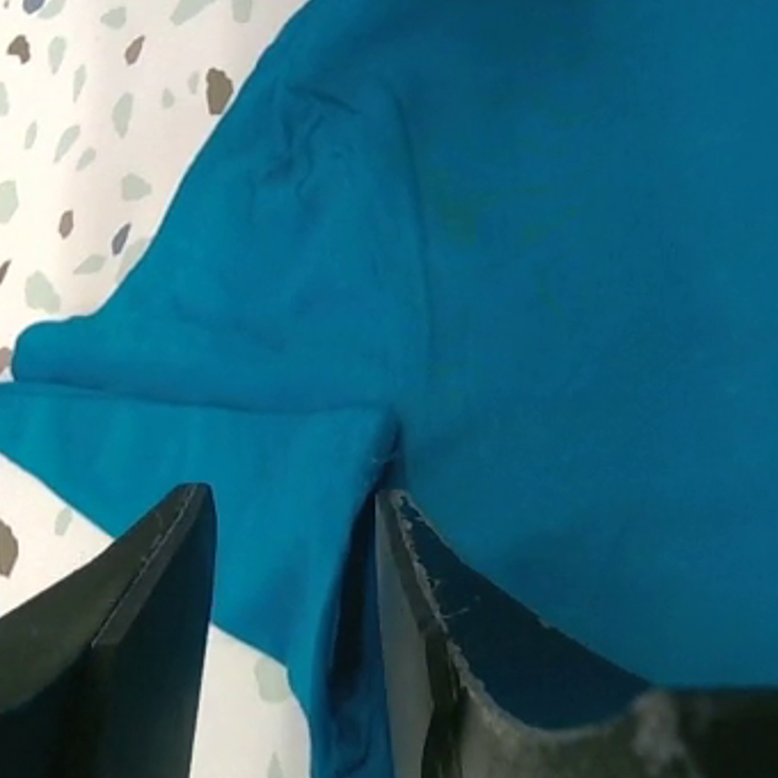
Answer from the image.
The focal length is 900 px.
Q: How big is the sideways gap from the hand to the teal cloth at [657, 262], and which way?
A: 7.3 centimetres to the right.
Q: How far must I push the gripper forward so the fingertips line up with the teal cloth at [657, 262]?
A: 5.6 centimetres.
